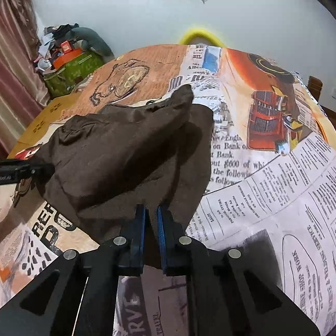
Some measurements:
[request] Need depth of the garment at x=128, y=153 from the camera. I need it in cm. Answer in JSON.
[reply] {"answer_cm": 13.4}
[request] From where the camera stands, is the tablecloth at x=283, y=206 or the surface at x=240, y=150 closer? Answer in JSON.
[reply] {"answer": "tablecloth at x=283, y=206"}
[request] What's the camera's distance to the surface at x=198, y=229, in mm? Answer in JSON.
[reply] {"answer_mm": 121}
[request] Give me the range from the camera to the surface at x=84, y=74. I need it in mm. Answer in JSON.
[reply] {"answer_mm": 1148}
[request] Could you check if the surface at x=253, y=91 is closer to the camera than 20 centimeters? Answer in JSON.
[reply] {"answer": false}
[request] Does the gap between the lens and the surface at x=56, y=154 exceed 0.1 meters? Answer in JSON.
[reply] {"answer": true}
